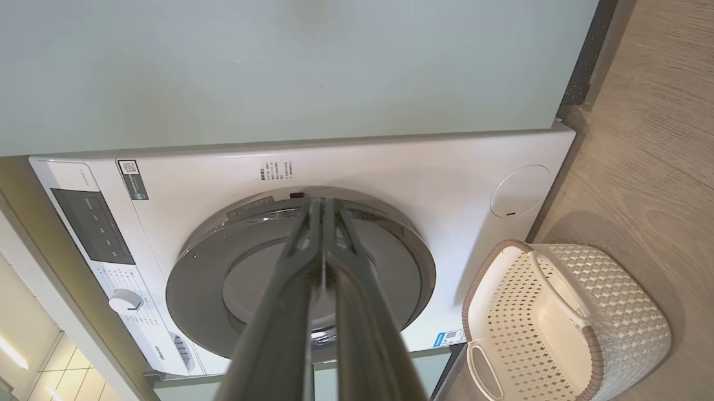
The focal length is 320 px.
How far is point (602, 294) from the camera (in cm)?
40.0
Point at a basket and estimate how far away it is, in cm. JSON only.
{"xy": [538, 325], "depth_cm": 61.1}
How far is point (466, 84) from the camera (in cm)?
42.7
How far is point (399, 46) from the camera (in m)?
0.390
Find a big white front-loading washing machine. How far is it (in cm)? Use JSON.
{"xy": [179, 214], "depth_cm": 47.1}
